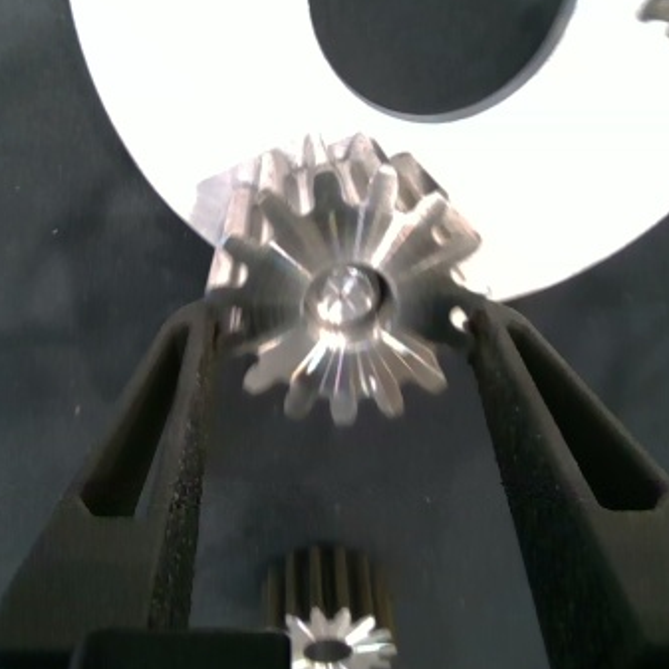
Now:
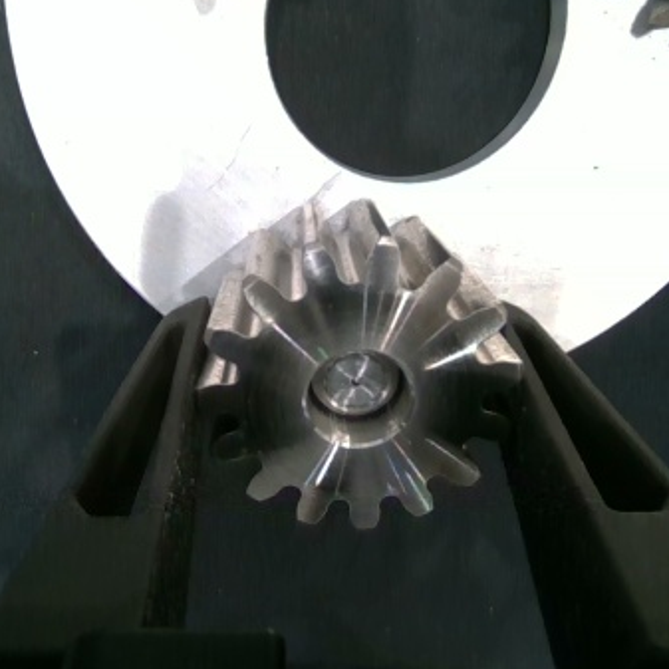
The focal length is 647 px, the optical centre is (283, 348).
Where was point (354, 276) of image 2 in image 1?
[354, 198]
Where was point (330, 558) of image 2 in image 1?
[296, 445]
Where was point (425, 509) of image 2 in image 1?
[397, 411]
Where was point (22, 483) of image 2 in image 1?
[28, 348]
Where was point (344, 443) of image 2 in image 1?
[330, 347]
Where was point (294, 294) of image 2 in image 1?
[303, 208]
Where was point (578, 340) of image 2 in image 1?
[541, 282]
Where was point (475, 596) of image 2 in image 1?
[415, 490]
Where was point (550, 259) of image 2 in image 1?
[530, 207]
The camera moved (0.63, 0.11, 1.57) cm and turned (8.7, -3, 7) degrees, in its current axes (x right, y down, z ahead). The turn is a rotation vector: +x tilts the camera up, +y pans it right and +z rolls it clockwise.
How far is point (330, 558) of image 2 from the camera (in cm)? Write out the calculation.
Same point in image 1: (296, 445)
Lens distortion: small
With the camera's turn undone = (296, 445) rotated by (-8.7, 3, -7) degrees = (349, 544)
Disparity in x = 349 - 330 = 19 px
Pixels from centre = 349 - 283 = 66 px
Depth = (focal length * move right - pixels from centre * move ahead) / disparity = (647 * 0.63 - 66 * 1.57) / 19 = (407.61 - 103.62) / 19 = 303.99 / 19 = 16.0 cm
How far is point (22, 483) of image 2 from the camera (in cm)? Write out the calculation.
Same point in image 1: (28, 348)
Lens distortion: small
With the camera's turn undone = (28, 348) rotated by (-8.7, 3, -7) degrees = (71, 475)
Disparity in x = 71 - 22 = 49 px
Pixels from centre = 71 - 283 = -212 px
Depth = (focal length * move right - pixels from centre * move ahead) / disparity = (647 * 0.63 - (-212) * 1.57) / 49 = (407.61 - (-332.84)) / 49 = 740.45 / 49 = 15.1 cm
